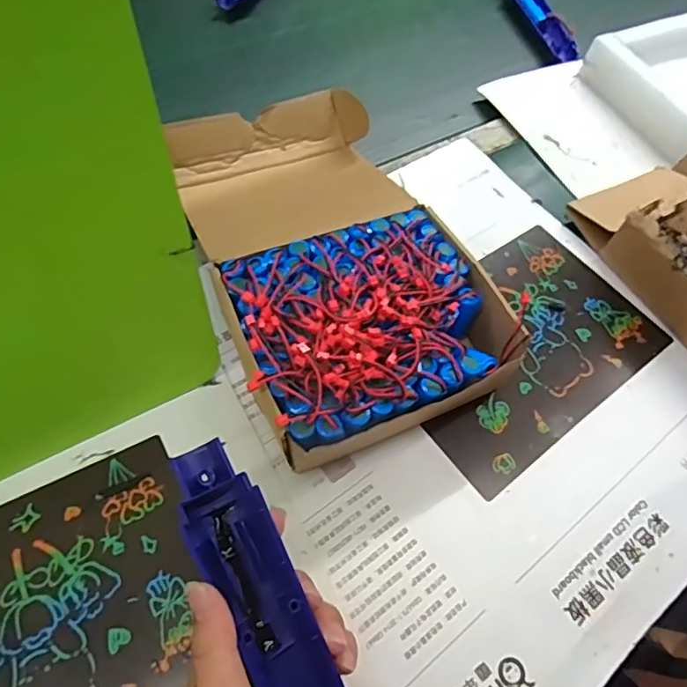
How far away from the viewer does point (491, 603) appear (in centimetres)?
32.8

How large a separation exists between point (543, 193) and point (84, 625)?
48.1 centimetres

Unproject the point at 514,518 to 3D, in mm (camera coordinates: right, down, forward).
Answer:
(107, 109, 356)

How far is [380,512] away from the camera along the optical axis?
0.354 m

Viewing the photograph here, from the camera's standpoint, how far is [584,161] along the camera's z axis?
21.20 inches

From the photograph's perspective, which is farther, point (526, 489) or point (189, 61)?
point (189, 61)

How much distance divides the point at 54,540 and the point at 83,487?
31mm

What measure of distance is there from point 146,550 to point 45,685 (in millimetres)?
75

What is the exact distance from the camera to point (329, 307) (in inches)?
13.77

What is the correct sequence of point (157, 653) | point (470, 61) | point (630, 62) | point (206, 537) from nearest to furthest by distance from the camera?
point (206, 537) → point (157, 653) → point (630, 62) → point (470, 61)

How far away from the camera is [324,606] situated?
0.282 metres

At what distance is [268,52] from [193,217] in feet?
0.861

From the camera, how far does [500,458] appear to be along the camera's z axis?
0.377 meters

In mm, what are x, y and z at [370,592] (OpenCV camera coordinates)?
(15, 143, 329)

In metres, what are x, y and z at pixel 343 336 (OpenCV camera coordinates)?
(0.000, -0.004, 0.336)

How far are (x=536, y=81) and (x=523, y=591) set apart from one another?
50.3cm

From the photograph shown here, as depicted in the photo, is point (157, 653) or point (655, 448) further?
point (655, 448)

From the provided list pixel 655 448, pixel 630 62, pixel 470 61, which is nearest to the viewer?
pixel 655 448

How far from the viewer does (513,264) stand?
0.469 m

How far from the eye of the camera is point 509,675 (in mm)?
309

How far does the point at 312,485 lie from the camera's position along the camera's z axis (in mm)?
359

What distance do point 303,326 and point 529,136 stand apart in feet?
1.160

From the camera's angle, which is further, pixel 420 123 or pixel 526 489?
pixel 420 123
